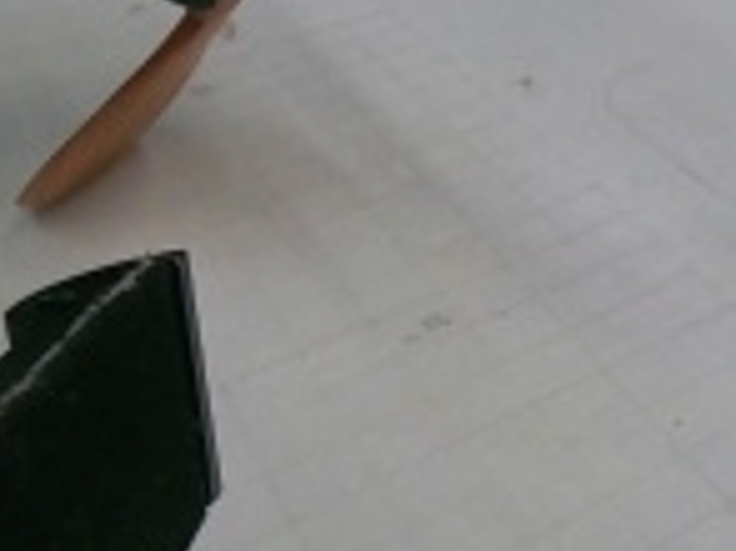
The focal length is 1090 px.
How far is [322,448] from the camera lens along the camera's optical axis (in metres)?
0.31

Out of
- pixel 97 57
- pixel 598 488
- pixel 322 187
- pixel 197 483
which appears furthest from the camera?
pixel 97 57

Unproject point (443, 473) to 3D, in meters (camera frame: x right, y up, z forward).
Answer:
(0.021, -0.052, 0.291)

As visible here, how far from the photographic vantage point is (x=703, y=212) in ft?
1.17

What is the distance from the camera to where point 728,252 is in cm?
33.9

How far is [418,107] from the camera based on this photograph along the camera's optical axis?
442mm

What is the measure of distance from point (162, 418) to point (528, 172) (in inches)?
12.38

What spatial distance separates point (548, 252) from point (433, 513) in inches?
4.29

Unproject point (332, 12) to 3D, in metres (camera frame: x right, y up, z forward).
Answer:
(-0.014, 0.123, 0.522)

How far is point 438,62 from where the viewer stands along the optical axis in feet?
1.53

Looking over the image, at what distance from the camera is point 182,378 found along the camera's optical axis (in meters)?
0.09

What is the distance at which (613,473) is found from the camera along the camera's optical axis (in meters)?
0.28

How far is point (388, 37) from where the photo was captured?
1.618 ft

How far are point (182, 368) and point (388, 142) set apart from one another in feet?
1.10

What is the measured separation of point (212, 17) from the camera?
34.8 cm

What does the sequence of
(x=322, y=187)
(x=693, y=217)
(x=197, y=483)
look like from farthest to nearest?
(x=322, y=187), (x=693, y=217), (x=197, y=483)

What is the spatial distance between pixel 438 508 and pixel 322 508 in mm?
30

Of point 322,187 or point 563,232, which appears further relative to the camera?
point 322,187

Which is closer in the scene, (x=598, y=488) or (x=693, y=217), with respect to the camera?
(x=598, y=488)

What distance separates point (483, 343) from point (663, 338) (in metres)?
0.05

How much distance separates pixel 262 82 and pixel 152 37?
78 millimetres

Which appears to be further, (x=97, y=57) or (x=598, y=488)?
(x=97, y=57)

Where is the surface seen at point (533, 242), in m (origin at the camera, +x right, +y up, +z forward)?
(0.055, 0.011, 0.360)
